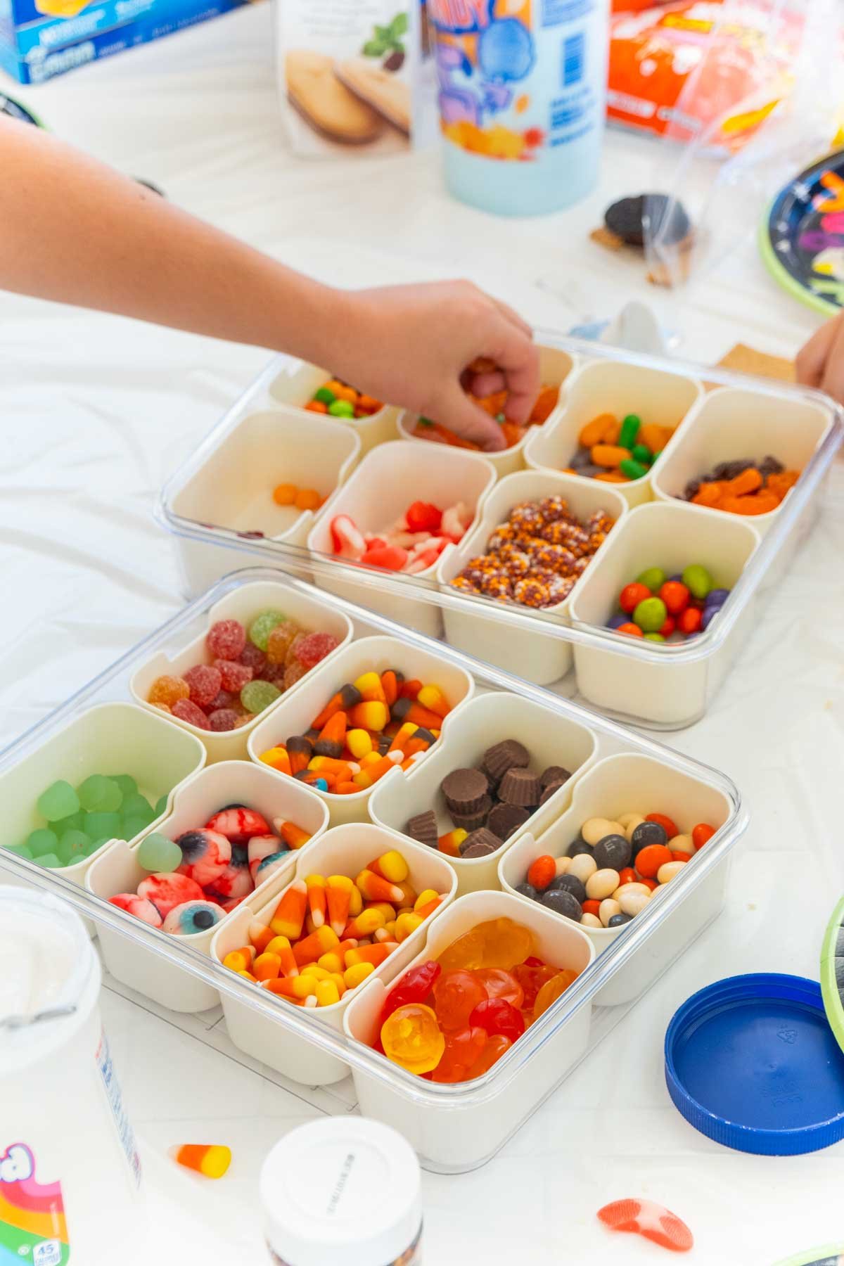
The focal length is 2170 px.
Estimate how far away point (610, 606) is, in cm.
103.6
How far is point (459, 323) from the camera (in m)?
1.06
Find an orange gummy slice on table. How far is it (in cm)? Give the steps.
Position in the image: (648, 1223)
Endpoints: (598, 1209), (693, 1240)
Size in pixels = √((693 − 598)² + (1240 − 1209)²) = 100 px
Physical size ≈ 3.6 cm
Distance from the camera = focal length × physical size ÷ size in pixels = 2170 × 3.6 ÷ 100 = 78.1 cm
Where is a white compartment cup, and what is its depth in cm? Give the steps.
Position in the image: (522, 1090)
Endpoints: (419, 1151), (546, 911)
Size in pixels = √((546 − 419)² + (1151 − 911)²) = 272 px
Physical size ≈ 10.2 cm
Distance from the camera = focal length × physical size ÷ size in pixels = 2170 × 10.2 ÷ 272 = 81.4 cm
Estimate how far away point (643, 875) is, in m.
0.89
